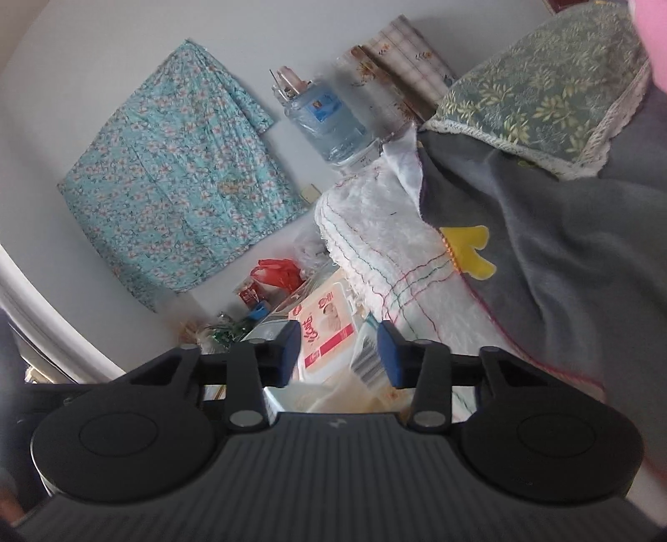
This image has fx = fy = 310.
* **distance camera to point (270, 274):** 1.7 metres
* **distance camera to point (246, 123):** 1.5 metres
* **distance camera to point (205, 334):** 1.7 metres
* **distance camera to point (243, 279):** 1.8 metres
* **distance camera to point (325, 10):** 1.3 metres
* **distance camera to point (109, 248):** 1.6 metres
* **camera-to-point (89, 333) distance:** 1.2 metres
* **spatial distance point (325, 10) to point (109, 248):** 1.9 metres
